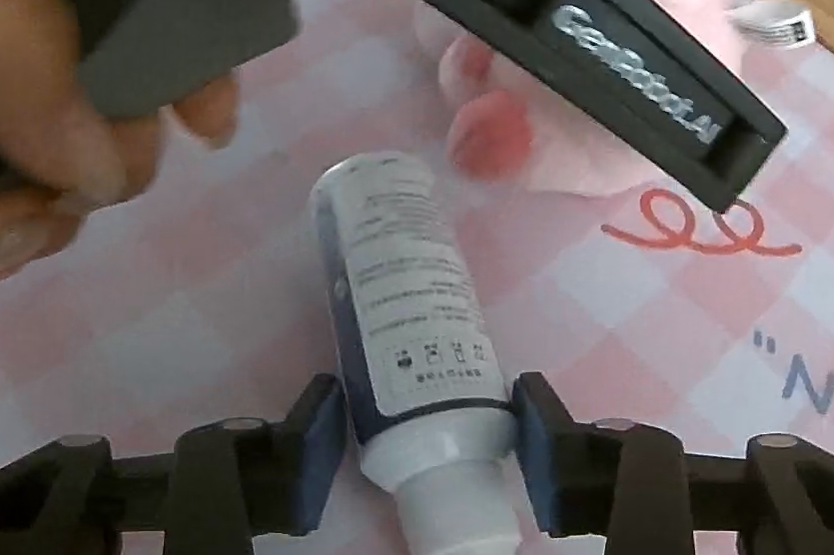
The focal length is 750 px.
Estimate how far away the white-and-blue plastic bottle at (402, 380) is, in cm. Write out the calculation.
Physical span ≈ 2.7 cm
Opposite edges: (344, 394), (497, 359)
Span in the image = √((497 − 344)² + (394 − 359)²) = 157 px
Distance from the camera = focal length × physical span / span in the image = 750 × 2.7 / 157 = 12.9 cm
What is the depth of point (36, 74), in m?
0.095
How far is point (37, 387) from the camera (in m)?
0.163
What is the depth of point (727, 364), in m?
0.185
